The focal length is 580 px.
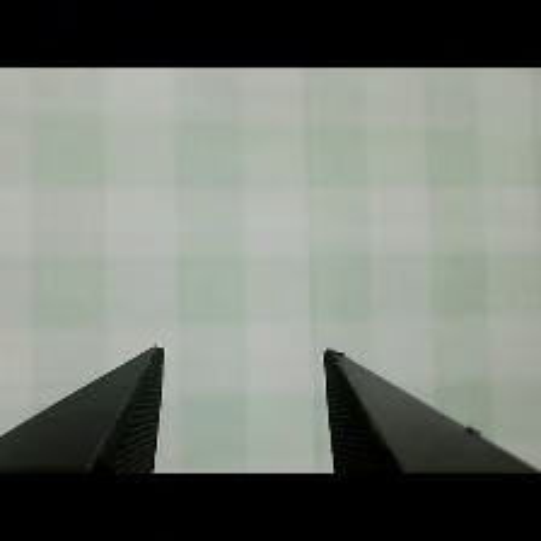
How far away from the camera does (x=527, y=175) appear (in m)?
0.378

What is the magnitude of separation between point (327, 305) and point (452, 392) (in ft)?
0.316

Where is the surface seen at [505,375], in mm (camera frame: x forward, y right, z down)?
(364, 160, 60)

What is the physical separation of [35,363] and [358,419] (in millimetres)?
254

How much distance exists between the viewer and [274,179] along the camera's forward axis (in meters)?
0.343

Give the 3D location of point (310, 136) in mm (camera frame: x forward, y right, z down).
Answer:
(350, 35, -87)

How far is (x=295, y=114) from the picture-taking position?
349 mm

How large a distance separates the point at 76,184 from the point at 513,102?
0.924ft

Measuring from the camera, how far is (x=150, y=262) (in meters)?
0.325

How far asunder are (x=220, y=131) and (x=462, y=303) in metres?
0.182

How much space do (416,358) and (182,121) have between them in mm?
198

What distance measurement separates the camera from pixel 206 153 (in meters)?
0.336

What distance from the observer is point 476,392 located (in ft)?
1.180

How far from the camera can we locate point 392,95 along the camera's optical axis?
36.3 cm

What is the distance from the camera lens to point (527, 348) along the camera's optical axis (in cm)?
36.9

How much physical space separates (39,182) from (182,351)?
121mm

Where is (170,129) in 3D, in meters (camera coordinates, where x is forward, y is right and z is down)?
(0.333, -0.047, -0.086)

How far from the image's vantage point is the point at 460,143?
0.370 m
